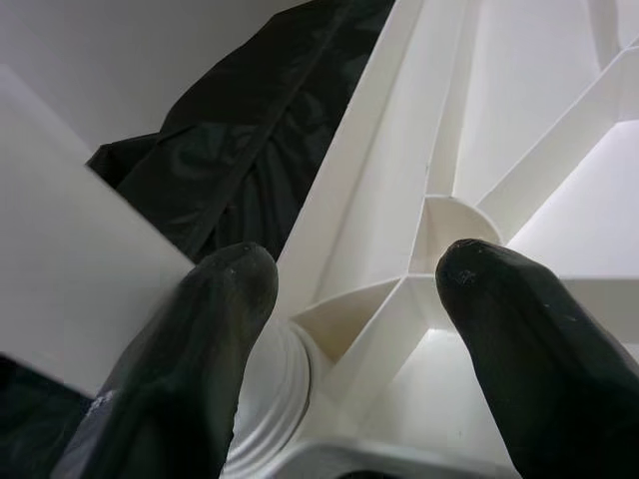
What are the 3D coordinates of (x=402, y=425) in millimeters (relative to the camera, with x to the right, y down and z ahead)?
(23, 53, 114)

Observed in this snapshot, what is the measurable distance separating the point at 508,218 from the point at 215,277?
0.128 metres

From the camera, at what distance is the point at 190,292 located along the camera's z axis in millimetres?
69

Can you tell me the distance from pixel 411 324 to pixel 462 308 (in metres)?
0.040

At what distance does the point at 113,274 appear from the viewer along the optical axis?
2.84 inches

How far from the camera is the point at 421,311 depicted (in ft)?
0.421

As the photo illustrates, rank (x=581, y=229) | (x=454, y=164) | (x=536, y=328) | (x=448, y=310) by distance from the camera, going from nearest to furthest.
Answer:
1. (x=536, y=328)
2. (x=448, y=310)
3. (x=581, y=229)
4. (x=454, y=164)

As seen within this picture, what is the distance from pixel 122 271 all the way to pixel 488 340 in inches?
2.75

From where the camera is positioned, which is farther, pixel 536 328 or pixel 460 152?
pixel 460 152

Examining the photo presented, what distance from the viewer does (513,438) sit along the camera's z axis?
7.2 centimetres

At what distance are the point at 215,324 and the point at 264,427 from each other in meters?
0.049

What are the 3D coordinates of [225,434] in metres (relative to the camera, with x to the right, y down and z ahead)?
(-0.017, 0.034, 0.069)

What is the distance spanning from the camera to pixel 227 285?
0.240ft

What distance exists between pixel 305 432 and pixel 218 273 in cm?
5.7

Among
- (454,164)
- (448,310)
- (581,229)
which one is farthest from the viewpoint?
(454,164)

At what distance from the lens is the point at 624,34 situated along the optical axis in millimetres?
207

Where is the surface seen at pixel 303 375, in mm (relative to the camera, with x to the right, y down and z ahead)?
(-6, 39, 115)

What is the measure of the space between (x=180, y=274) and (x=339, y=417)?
6.3cm

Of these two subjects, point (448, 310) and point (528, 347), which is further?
point (448, 310)

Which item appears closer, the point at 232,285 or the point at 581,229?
the point at 232,285

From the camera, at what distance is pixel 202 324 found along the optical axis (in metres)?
0.064

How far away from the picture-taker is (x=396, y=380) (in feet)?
0.420

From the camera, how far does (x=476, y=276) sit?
8.3 cm
